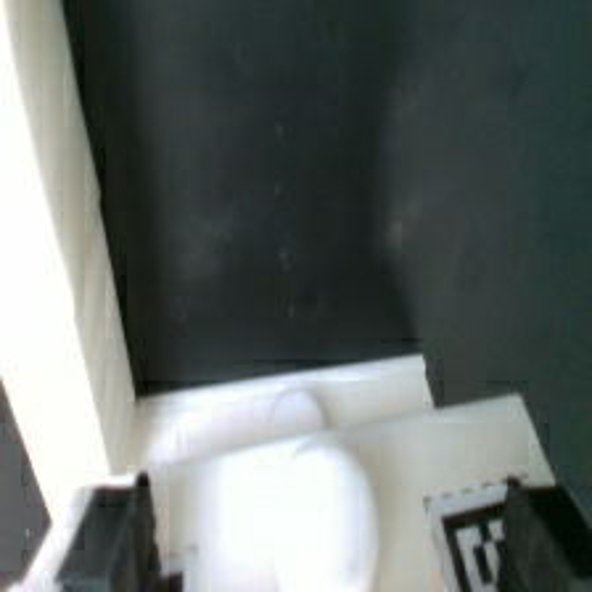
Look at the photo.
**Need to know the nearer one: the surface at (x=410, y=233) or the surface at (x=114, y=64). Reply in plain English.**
It's the surface at (x=114, y=64).

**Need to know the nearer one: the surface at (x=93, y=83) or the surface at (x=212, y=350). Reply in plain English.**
It's the surface at (x=93, y=83).

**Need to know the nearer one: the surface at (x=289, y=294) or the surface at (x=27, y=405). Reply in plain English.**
It's the surface at (x=27, y=405).

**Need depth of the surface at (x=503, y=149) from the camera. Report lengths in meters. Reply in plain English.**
Roughly 0.140 metres.

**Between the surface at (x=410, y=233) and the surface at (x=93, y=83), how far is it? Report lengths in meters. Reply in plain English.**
That's roughly 0.103 metres.

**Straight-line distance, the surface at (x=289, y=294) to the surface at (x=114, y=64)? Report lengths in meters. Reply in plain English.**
Close to 0.069 metres.

